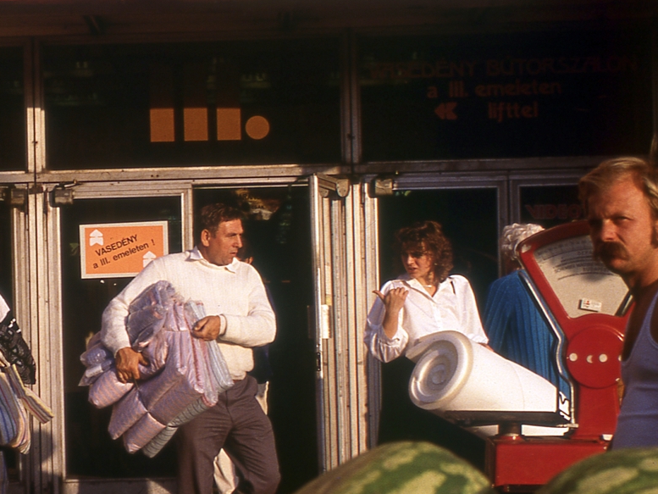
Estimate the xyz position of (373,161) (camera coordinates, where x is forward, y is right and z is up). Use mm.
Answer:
(7922, 334, 653)

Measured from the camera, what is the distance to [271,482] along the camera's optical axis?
224 inches

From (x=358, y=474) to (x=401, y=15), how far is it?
659cm

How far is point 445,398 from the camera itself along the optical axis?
362 cm

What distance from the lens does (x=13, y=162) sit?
305 inches

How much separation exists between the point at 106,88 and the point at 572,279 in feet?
15.5

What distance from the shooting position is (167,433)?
17.8ft

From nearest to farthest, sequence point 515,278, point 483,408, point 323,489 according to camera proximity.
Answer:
point 323,489 → point 483,408 → point 515,278

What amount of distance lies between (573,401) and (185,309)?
2.26 metres

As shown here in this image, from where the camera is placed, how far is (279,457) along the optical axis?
808 centimetres

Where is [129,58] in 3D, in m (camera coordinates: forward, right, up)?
(7.87, -1.55, 1.47)

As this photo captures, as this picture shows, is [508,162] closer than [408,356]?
No

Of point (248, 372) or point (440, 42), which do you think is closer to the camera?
point (248, 372)

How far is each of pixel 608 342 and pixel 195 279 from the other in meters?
2.49

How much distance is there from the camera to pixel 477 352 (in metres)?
3.72

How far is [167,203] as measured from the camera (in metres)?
7.82

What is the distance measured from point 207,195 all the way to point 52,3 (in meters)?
1.88

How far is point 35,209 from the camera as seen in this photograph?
7.69 metres

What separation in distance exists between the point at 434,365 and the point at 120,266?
4.50 meters

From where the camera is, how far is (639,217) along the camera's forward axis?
2.76 metres

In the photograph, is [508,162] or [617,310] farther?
[508,162]

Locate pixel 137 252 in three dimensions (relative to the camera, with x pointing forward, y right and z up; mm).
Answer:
(7813, -1478, -46)

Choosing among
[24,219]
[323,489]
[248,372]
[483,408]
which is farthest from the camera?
[24,219]
